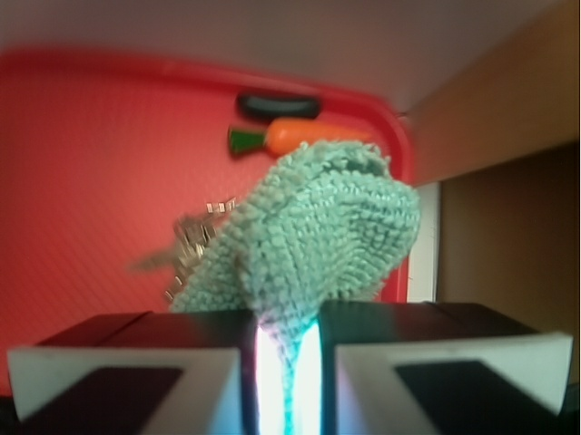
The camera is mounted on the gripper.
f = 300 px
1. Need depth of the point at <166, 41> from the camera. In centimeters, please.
20.6 centimeters from the camera.
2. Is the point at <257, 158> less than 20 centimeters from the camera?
no
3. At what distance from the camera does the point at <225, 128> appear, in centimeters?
Roughly 24.5 centimeters from the viewpoint.
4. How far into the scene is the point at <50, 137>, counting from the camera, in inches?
About 8.7 inches.
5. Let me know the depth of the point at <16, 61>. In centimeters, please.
Its depth is about 20.6 centimeters.
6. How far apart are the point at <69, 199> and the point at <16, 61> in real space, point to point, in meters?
approx 0.117 meters
